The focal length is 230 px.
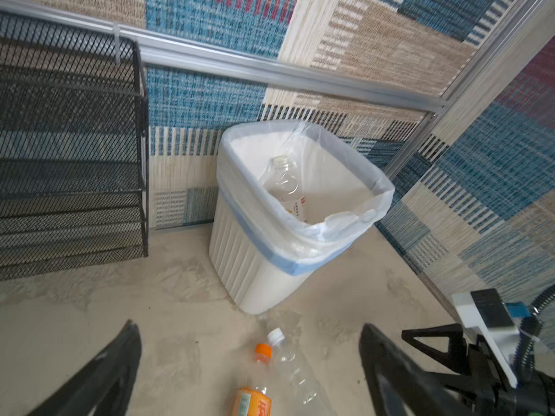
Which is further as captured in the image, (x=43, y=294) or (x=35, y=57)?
(x=43, y=294)

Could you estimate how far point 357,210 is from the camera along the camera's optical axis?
14.44 inches

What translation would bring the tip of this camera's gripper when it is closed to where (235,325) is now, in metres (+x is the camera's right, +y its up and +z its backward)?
(-0.076, -0.171, -0.370)

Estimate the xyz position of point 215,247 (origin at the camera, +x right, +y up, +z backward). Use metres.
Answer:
(-0.134, -0.077, -0.481)

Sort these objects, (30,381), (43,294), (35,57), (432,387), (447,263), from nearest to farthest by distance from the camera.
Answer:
(432,387) < (35,57) < (30,381) < (43,294) < (447,263)

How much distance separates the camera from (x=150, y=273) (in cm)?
46.2

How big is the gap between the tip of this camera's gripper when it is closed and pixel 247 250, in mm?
281

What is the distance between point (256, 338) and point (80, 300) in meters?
0.332

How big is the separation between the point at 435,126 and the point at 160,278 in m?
0.846

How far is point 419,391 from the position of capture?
2.77 inches

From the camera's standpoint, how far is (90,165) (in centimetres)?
36.7

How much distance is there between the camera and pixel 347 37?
1.436 feet

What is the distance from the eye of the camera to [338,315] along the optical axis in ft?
1.883

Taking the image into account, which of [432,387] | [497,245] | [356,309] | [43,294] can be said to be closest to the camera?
[432,387]

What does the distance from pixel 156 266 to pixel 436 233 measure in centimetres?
80.4

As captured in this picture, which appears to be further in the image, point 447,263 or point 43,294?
point 447,263

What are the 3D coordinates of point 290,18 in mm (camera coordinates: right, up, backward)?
(18, 281, -365)

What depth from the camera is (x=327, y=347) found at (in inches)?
20.21

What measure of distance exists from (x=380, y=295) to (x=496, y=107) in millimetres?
524

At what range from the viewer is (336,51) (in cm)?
44.9

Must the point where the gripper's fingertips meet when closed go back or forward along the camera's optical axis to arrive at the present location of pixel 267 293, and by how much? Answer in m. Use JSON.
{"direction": "forward", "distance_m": 0.316}

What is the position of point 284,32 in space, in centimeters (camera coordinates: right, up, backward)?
(0.9, 26.9, -37.7)

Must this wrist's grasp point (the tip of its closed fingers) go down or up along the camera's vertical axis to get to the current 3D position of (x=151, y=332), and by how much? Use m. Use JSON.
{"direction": "down", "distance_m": 0.160}

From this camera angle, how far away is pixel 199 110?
1.335ft

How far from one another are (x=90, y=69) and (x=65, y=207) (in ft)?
0.854

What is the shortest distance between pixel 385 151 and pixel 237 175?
631mm
